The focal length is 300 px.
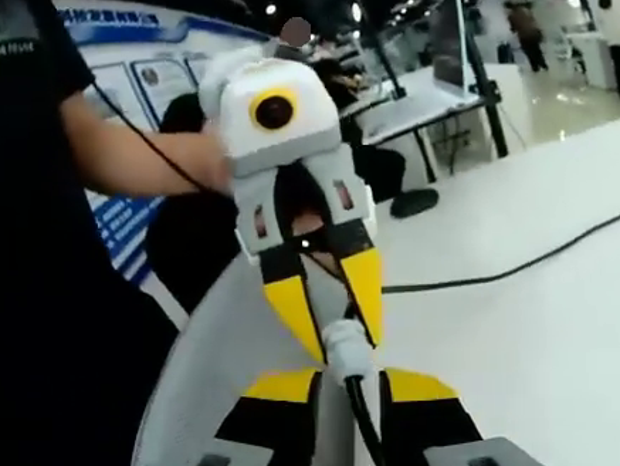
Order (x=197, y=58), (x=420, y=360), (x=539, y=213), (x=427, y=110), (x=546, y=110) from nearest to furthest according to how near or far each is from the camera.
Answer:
1. (x=420, y=360)
2. (x=539, y=213)
3. (x=427, y=110)
4. (x=197, y=58)
5. (x=546, y=110)

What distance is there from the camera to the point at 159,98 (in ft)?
4.468

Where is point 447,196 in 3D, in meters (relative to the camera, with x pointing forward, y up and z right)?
(0.535, 0.069, 0.265)

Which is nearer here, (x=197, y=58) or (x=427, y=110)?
(x=427, y=110)

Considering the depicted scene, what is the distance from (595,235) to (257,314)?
457mm

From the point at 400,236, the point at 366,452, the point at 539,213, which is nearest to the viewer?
the point at 366,452

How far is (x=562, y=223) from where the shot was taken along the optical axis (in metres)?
0.320

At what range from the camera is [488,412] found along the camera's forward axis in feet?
0.651

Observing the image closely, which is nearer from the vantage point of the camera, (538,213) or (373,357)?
(373,357)

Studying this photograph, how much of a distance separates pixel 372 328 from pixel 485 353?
20.3 centimetres

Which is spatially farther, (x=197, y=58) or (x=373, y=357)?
(x=197, y=58)

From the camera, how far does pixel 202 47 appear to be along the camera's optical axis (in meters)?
1.801

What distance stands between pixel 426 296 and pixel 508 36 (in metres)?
5.356

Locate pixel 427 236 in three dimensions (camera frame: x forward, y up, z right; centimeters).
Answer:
(46.5, -0.7, 19.2)

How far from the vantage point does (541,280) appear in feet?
0.909

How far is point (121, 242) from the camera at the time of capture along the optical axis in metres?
1.000

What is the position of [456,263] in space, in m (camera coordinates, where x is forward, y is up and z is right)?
(0.382, -0.044, 0.202)

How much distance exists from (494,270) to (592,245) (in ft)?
0.492

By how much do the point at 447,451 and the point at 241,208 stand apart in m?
0.169

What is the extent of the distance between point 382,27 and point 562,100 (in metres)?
3.004

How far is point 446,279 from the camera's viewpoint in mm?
368

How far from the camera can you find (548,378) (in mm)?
187

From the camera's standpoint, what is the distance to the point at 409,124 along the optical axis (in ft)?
1.836
